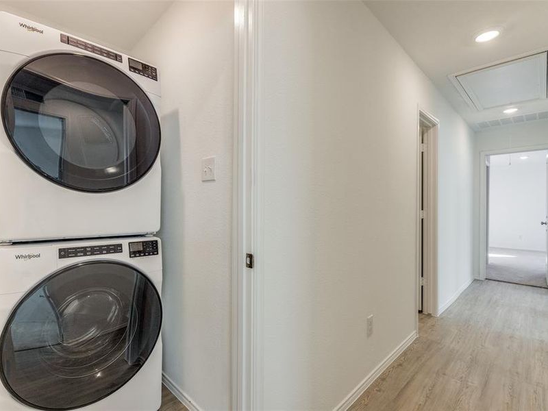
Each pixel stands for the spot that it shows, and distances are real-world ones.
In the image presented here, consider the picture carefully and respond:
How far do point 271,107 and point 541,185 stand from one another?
944 centimetres

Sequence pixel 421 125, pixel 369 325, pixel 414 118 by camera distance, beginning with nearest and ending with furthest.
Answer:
1. pixel 369 325
2. pixel 414 118
3. pixel 421 125

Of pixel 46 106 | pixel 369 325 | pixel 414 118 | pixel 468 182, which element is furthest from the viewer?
pixel 468 182

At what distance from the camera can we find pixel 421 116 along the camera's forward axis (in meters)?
2.61

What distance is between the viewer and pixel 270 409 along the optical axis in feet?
3.74

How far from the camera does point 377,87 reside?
186cm

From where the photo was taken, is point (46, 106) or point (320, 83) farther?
point (320, 83)

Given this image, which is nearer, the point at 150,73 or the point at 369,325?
the point at 150,73

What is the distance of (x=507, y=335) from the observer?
2.55 metres

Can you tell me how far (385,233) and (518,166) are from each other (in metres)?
8.47

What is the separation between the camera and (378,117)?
73.7 inches

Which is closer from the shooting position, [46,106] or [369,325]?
[46,106]

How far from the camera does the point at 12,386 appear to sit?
98 centimetres

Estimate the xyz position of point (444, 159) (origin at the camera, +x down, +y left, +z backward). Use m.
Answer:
(-0.51, -1.87, -3.11)

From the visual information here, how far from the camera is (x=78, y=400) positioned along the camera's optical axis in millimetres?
1120

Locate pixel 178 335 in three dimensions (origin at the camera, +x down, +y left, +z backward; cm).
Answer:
(73, 54, -150)

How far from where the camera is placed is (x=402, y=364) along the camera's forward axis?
2012mm

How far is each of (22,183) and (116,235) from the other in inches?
16.5

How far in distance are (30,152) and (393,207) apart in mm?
2113

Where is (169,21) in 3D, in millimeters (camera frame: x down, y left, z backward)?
(-1118, 638, -1629)

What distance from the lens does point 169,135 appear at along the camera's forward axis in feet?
5.22

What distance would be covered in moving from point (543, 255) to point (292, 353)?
8.72 metres

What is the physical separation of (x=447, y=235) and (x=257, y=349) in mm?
2960
